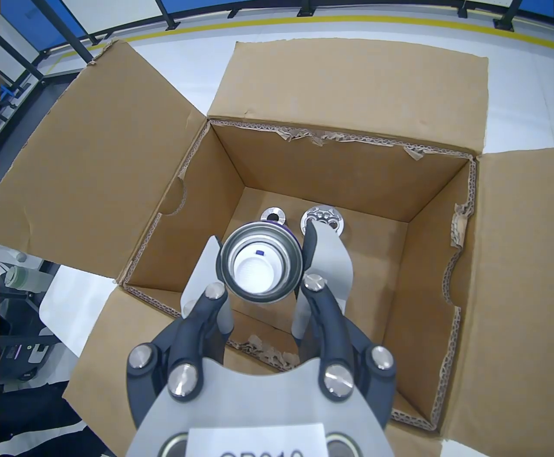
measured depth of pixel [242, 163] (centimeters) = 34.5
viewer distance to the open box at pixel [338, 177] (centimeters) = 28.5
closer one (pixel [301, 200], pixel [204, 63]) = pixel [301, 200]
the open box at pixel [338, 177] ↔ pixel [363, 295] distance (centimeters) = 17.3
